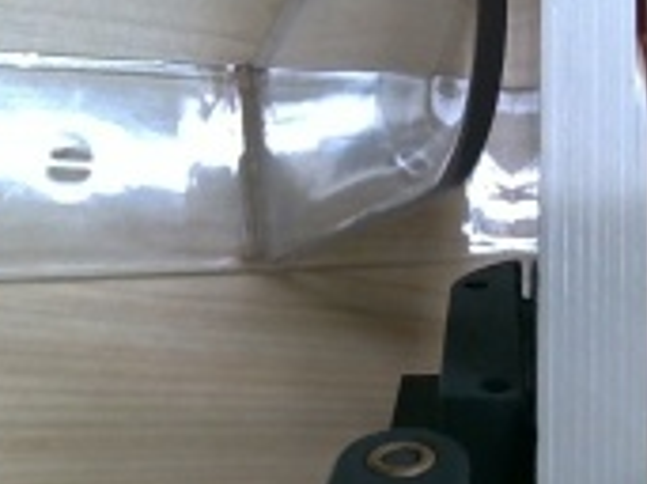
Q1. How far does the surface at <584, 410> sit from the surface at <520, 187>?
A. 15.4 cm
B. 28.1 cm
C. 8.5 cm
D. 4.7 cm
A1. A

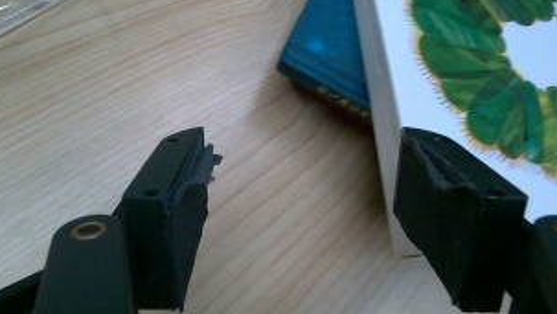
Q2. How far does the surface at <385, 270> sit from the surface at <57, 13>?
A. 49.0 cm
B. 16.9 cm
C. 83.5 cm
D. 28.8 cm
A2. B

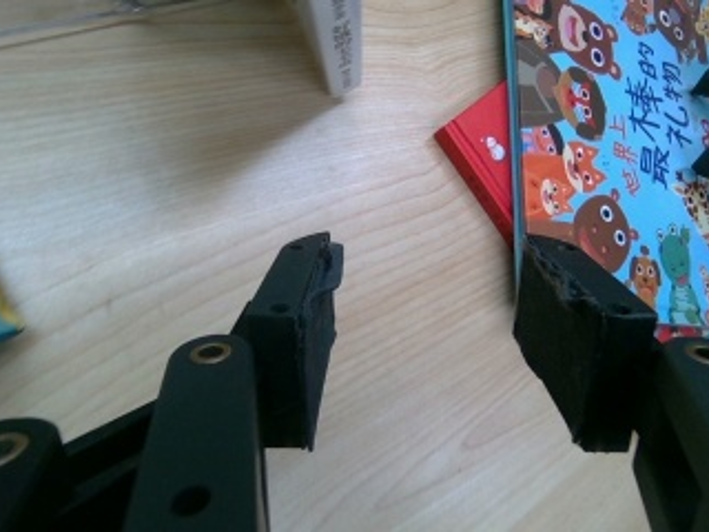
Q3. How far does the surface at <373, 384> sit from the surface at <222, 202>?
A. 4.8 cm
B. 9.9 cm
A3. B

